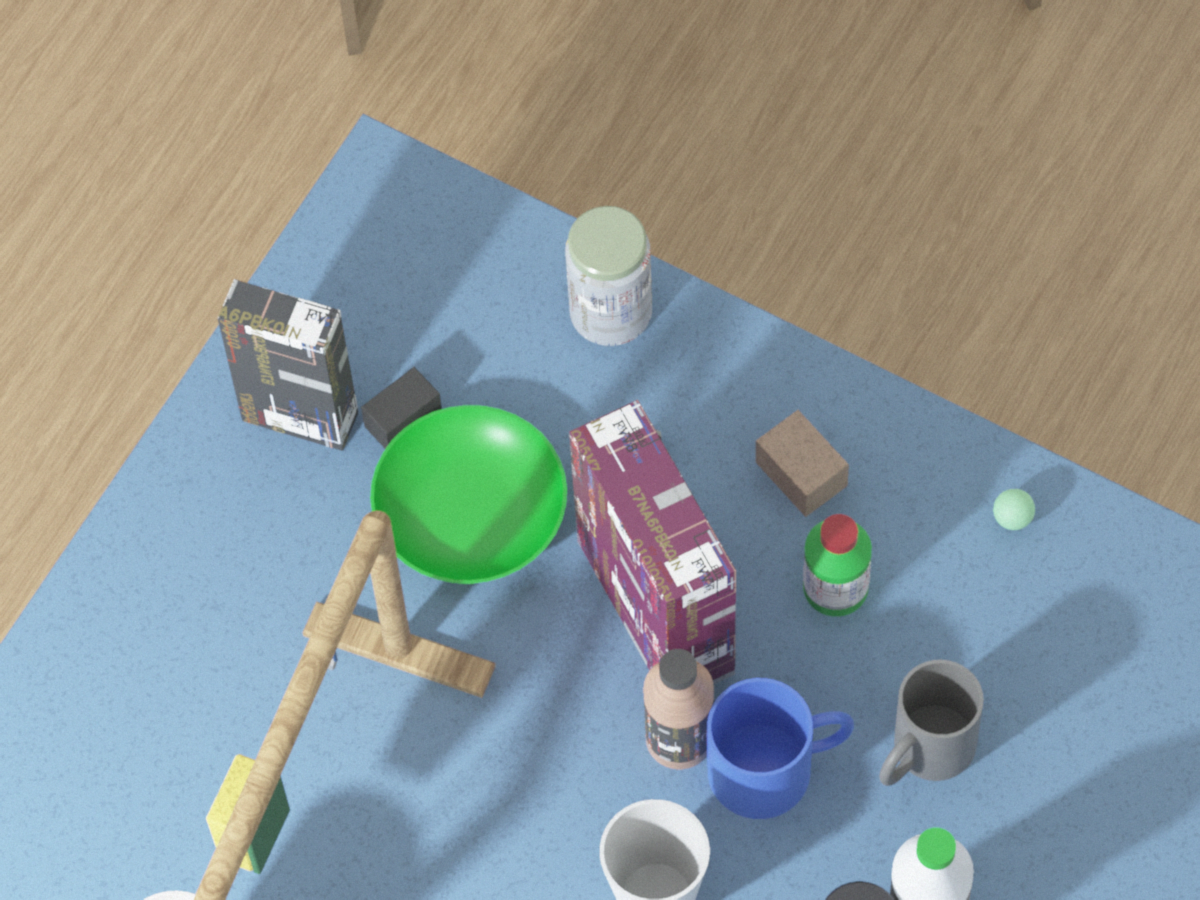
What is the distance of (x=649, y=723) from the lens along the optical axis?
3.293 metres

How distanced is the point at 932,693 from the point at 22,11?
152.7cm

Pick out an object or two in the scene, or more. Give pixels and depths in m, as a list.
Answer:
- jar (609,276): 3.404 m
- box (289,364): 3.357 m

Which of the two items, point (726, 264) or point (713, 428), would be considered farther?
point (726, 264)

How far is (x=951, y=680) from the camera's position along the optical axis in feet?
10.852

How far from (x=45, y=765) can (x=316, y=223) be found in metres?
0.545

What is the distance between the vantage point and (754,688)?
3.287 metres

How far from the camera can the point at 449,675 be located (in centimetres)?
337.6

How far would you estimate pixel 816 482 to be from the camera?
3.409 metres

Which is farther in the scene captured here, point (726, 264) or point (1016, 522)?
point (726, 264)

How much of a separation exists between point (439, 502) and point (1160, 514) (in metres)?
0.605

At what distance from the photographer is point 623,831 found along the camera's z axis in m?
3.241

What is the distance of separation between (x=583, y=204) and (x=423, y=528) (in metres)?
0.892

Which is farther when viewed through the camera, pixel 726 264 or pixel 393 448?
pixel 726 264

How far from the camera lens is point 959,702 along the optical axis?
3337 mm

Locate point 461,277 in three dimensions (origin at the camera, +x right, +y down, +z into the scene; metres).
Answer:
(-0.120, -0.149, 3.550)

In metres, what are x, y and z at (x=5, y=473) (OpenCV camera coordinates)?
(-0.601, 0.024, 4.148)

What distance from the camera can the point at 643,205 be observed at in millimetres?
4263
